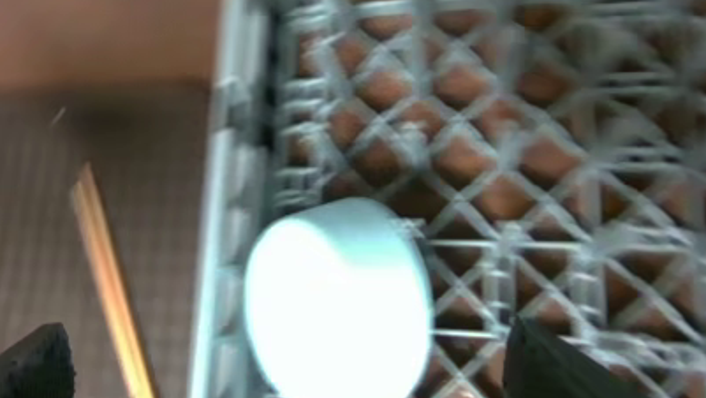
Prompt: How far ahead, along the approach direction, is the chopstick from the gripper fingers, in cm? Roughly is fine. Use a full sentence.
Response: Along where the gripper points, the separation between its tips and the chopstick is 34 centimeters.

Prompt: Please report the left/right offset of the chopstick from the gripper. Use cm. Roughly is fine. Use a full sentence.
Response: Compared with the fingertips, the chopstick sits off to the side by 17 centimeters to the left.

